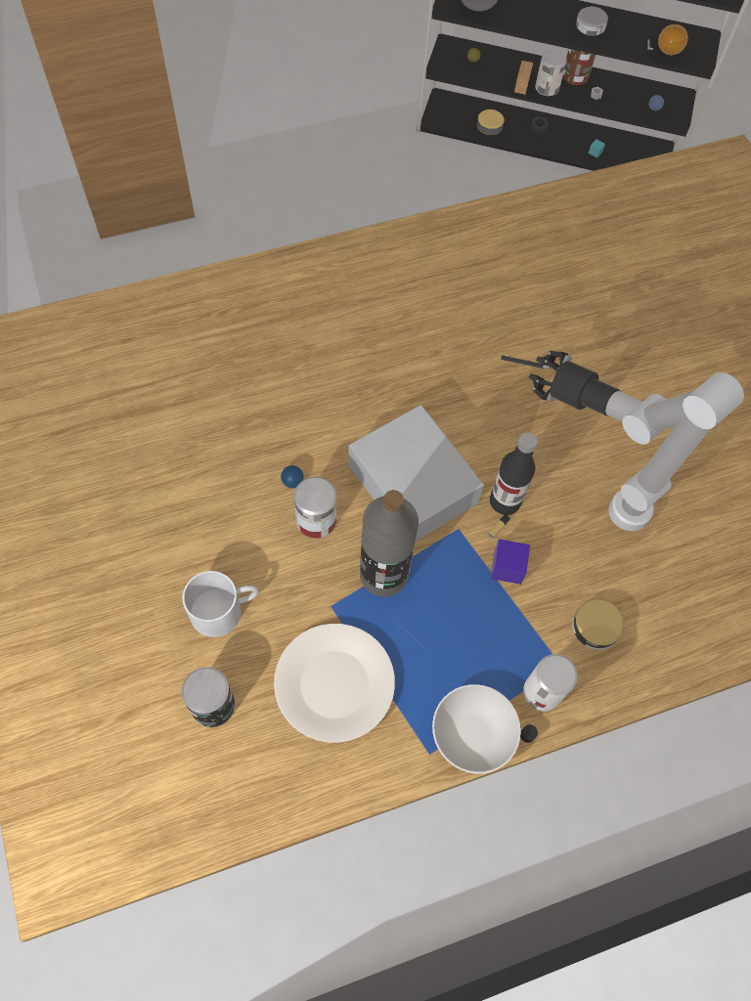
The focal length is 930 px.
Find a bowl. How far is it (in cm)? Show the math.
Location: (476, 728)
Edge pixels: (476, 684), (476, 773)
Apparent size = 773 - 684 = 89 px
Physical size ≈ 14.2 cm
Depth = focal length * physical size / apparent size = 930 * 14.2 / 89 = 148.4 cm
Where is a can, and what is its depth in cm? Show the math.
Location: (208, 696)
Edge pixels: (188, 707), (229, 687)
Apparent size = sqrt((229 - 188)^2 + (707 - 687)^2) = 46 px
Physical size ≈ 7.0 cm
Depth = focal length * physical size / apparent size = 930 * 7.0 / 46 = 141.5 cm
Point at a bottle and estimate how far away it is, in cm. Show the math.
Location: (387, 544)
Edge pixels: (362, 541), (414, 545)
Apparent size = sqrt((414 - 362)^2 + (545 - 541)^2) = 52 px
Physical size ≈ 8.2 cm
Depth = focal length * physical size / apparent size = 930 * 8.2 / 52 = 146.7 cm
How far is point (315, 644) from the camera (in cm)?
160.3
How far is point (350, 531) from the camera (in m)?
1.710
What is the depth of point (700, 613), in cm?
166.6
